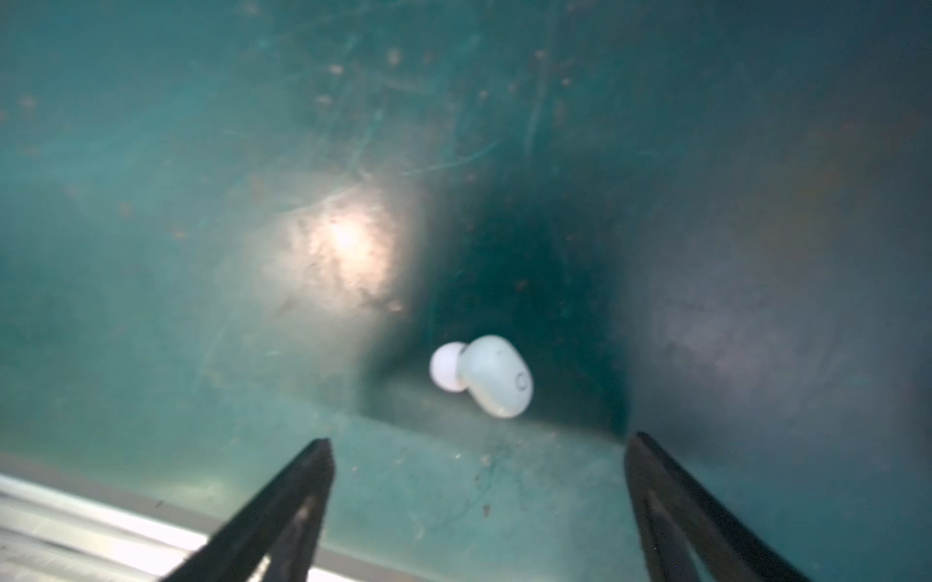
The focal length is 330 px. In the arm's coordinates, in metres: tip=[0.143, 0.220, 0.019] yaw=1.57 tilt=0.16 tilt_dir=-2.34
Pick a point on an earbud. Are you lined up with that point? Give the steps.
Earbud: at (483, 366)
Spot straight below the gripper: (486, 427)
Offset right in the picture ≈ -0.001 m
Offset up in the picture ≈ 0.026 m
Picture right, in the arm's axes = (cos(yaw), sin(yaw)) = (cos(1.57), sin(1.57)) = (0.001, 1.000)
Picture up, in the arm's axes = (-sin(yaw), cos(yaw)) = (-1.000, 0.001)
Move = offset right × picture right + offset up × picture up = -0.001 × (0.001, 1.000) + 0.026 × (-1.000, 0.001) = (-0.026, -0.001) m
Target = tip + move = (0.143, 0.220) + (-0.026, -0.001) = (0.117, 0.219) m
Length of the move = √((-0.026)² + (-0.001)²) = 0.026 m
Lined up (within 0.02 m)? 0.026 ≥ 0.02, so no
